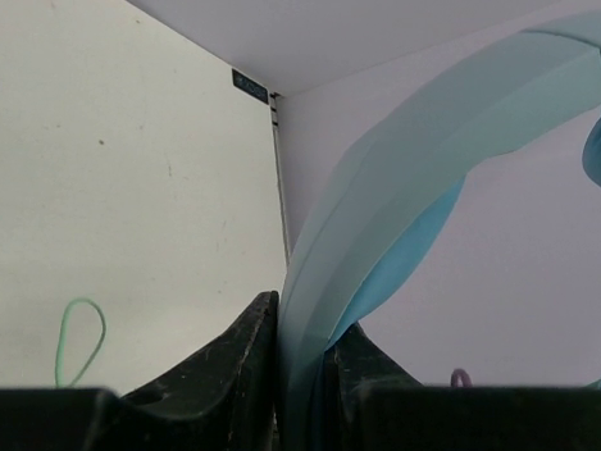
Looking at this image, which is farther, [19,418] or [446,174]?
[446,174]

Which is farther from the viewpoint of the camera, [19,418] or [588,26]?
[588,26]

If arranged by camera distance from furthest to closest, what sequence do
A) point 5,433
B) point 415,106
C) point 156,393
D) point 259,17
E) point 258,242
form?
point 258,242 > point 259,17 > point 415,106 > point 156,393 > point 5,433

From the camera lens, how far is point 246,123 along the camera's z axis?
90.6 centimetres

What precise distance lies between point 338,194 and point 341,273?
17mm

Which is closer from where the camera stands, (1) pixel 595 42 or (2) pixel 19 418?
(2) pixel 19 418

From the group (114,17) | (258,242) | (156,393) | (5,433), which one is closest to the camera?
(5,433)

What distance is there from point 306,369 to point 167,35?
757 millimetres

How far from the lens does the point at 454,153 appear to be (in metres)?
0.089

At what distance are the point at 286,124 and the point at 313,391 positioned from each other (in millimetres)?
972

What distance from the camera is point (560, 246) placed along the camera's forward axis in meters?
0.763

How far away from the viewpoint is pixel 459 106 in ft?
0.299

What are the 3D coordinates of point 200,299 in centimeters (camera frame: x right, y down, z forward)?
(-14.1, 10.5, 71.7)

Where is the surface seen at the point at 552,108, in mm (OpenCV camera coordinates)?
(44, -20, 86)

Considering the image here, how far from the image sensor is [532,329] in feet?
2.526

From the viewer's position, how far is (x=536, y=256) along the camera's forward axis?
0.782 metres

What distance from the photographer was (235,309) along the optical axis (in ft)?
2.551

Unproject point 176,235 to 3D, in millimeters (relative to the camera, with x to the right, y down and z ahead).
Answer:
(-171, 14, 701)

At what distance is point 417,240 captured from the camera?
0.107 meters

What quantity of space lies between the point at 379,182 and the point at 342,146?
896 millimetres

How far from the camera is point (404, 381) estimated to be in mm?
78

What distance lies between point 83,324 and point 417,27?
2.240ft

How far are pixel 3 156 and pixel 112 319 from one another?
207mm
